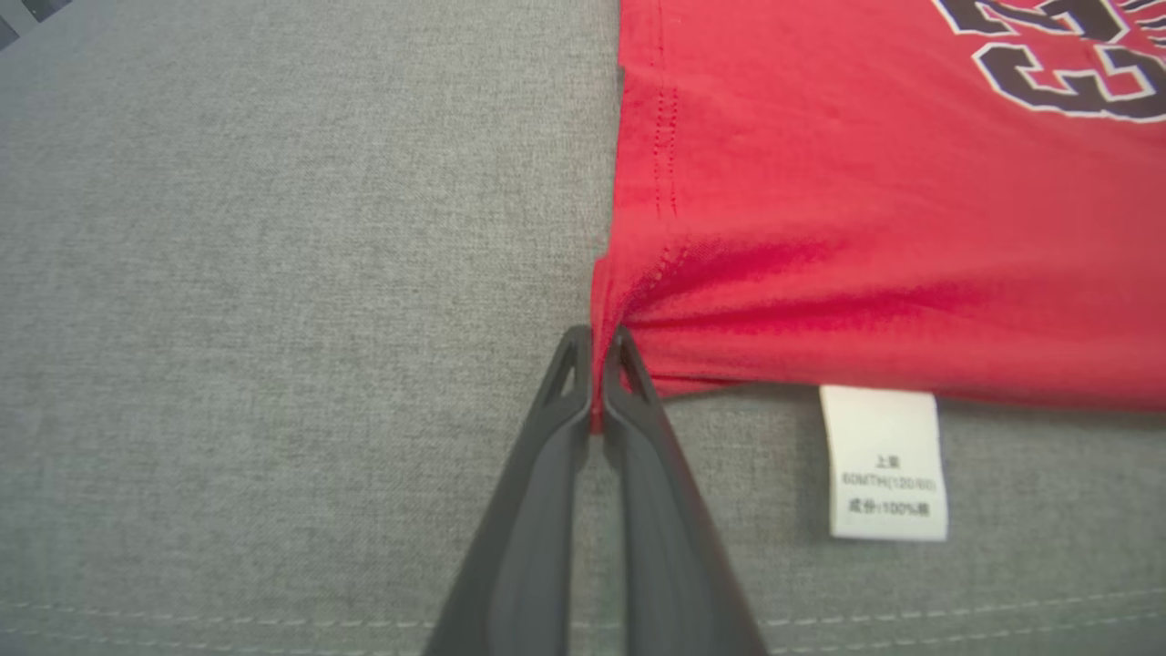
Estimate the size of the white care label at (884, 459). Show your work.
True size ~ 3.5 cm
Edges: (879, 390), (890, 539)
Size in the image = sqrt((890 - 879)**2 + (539 - 390)**2) = 149 px
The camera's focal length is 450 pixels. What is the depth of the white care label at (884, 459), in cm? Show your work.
Distance = focal length * true size / size in the image = 450 * 3.5 / 149 = 10.6 cm
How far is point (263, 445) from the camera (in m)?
0.106
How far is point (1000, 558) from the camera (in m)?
0.100
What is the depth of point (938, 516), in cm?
9.8
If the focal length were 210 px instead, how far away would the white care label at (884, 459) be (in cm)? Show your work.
Distance = focal length * true size / size in the image = 210 * 3.5 / 149 = 4.9 cm
